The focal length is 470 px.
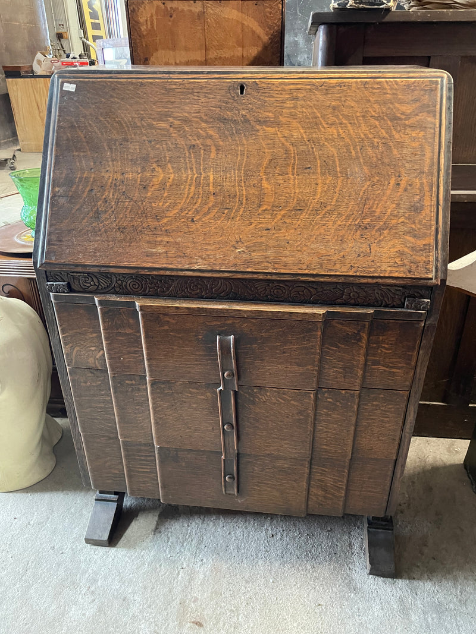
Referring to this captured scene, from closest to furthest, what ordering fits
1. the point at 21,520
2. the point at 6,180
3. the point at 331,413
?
the point at 331,413
the point at 21,520
the point at 6,180

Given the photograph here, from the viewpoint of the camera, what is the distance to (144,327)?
107 centimetres

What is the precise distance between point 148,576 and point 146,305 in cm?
80

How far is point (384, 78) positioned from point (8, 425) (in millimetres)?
1393

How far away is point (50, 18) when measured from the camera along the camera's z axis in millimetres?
7926

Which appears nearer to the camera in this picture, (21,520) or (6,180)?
(21,520)

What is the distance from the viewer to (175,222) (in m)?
1.01

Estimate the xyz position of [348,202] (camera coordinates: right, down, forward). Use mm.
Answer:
(229, -236, 975)

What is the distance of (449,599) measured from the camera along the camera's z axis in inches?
49.3

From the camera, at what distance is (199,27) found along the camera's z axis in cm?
161

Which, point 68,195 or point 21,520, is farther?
point 21,520

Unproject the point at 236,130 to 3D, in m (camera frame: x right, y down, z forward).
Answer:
(0.00, -0.40, 1.01)

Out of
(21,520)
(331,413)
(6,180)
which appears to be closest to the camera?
(331,413)

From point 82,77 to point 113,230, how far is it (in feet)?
1.17

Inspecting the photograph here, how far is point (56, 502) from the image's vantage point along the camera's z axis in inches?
60.3

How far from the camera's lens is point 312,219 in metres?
0.98

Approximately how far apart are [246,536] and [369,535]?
359 millimetres

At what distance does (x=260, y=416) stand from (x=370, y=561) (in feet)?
1.82

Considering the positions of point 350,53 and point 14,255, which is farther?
point 14,255

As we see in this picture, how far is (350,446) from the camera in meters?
1.17

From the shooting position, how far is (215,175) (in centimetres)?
101

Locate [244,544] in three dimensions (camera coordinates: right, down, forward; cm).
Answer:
(2, 68, 140)

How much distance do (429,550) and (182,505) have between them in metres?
0.75
